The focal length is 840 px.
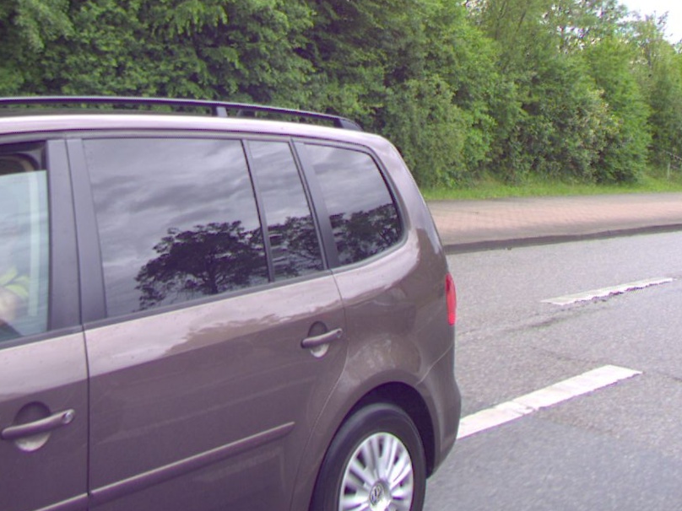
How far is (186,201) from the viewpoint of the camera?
3.60m

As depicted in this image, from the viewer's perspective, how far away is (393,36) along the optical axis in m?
23.2

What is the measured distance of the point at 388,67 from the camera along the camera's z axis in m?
23.0

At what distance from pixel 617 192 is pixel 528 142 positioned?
10.9 ft

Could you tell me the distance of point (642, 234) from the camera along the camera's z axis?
16703mm

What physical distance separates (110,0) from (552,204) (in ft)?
37.3

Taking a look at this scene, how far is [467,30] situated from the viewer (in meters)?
23.9

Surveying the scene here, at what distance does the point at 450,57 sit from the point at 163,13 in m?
10.1

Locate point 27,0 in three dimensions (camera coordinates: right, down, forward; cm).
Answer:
(-550, -428, 1381)

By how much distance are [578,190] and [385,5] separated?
335 inches

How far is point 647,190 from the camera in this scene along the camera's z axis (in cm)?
2780

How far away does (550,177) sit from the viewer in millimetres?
29153

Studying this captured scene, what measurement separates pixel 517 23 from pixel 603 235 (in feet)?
50.2

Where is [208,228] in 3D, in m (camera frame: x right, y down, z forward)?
(-0.56, -0.10, 3.51)

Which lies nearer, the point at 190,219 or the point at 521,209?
the point at 190,219

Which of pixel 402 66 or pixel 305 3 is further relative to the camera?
pixel 402 66

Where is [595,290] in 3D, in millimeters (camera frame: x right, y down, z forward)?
(2694, 331, 9652)

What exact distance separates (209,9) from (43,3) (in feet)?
12.4

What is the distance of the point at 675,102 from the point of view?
36.4 meters

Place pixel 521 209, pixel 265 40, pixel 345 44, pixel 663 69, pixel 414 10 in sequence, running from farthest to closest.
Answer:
pixel 663 69, pixel 414 10, pixel 345 44, pixel 521 209, pixel 265 40

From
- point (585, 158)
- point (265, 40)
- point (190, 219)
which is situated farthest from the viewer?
point (585, 158)

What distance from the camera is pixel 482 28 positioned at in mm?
24810

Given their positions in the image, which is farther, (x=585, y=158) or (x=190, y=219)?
(x=585, y=158)
